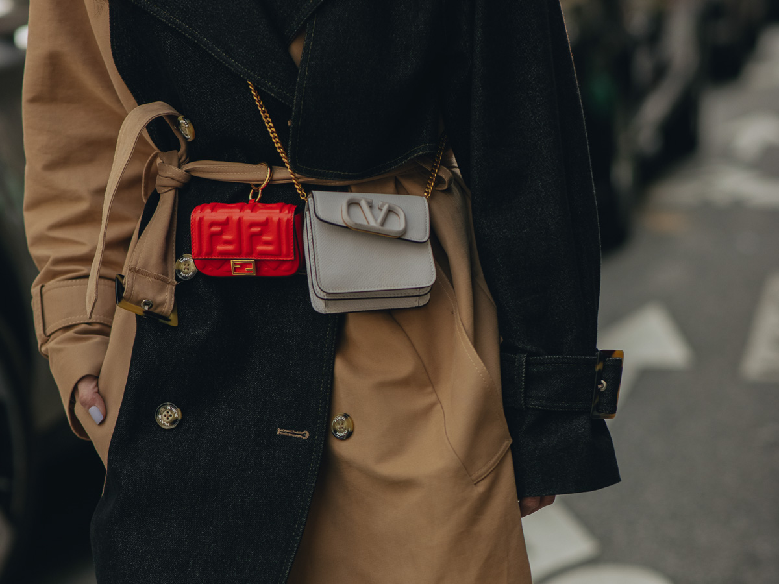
So how long's the tortoiseshell buckle at [603, 384]? Answer in a sentence. It measures roughly 2.7 inches.
What length does the gold belt buckle at [141, 308] have? Tell me briefly. Probably 2.8 inches.
